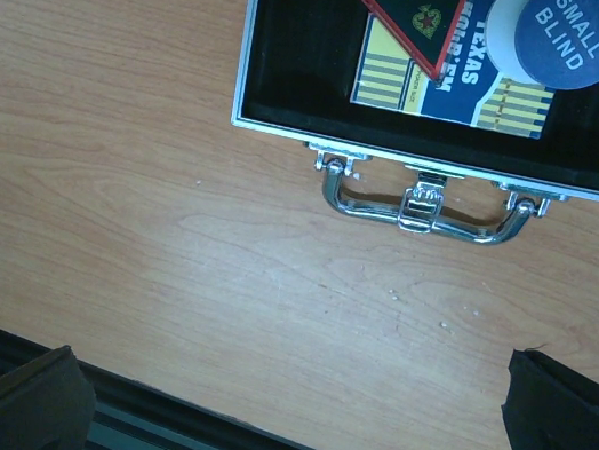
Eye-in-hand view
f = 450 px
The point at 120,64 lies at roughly 258 mm from the camera.
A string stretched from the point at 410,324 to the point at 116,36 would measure 243 mm.
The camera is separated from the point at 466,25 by 200 mm.
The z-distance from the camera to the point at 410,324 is 271 mm.
